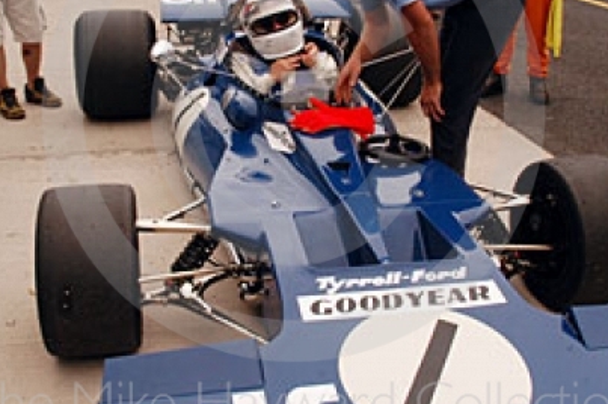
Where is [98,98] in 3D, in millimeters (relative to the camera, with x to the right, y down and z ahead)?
(-1337, -675, 5263)

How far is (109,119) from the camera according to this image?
17.9 ft

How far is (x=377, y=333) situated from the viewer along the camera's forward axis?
2.24 meters

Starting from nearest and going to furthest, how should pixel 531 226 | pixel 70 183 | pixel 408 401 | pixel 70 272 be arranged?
pixel 408 401 < pixel 70 272 < pixel 531 226 < pixel 70 183

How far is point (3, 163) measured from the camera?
4768 millimetres

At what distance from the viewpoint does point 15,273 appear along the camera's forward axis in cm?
355

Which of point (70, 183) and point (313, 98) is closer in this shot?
point (313, 98)

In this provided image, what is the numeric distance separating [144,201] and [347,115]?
1.49 meters

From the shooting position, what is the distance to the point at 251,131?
3.46 meters

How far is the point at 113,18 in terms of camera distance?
17.2ft

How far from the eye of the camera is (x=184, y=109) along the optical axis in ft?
13.5

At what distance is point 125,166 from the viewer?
4721mm

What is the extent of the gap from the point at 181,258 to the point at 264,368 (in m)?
1.07

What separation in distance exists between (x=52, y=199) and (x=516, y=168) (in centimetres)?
281

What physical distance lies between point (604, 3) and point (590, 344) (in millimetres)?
8426

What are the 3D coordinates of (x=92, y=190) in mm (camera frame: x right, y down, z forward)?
(-742, -41, 2854)

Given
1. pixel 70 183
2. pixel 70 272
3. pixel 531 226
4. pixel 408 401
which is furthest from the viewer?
pixel 70 183

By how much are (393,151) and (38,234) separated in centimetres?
137

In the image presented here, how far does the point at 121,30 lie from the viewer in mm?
5179

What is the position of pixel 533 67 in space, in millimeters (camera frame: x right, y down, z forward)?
(1688, -996, 5949)

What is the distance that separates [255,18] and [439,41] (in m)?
0.84

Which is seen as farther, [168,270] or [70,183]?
[70,183]

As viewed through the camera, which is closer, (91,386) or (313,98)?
(91,386)
